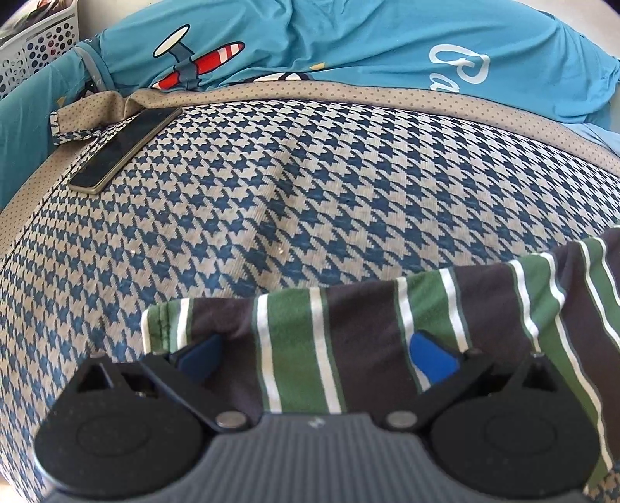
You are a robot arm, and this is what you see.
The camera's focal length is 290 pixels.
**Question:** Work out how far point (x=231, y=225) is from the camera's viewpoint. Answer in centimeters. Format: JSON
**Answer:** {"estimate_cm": 19.6}

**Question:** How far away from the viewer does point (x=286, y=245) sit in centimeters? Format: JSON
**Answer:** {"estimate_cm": 18.8}

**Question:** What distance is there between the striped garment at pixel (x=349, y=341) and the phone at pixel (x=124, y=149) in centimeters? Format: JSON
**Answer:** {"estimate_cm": 31.2}

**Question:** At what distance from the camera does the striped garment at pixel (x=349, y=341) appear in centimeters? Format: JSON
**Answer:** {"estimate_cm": 14.5}

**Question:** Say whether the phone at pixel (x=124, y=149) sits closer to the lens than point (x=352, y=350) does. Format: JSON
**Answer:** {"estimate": false}

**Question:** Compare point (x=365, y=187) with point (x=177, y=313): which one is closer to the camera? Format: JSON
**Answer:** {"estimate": "point (x=177, y=313)"}

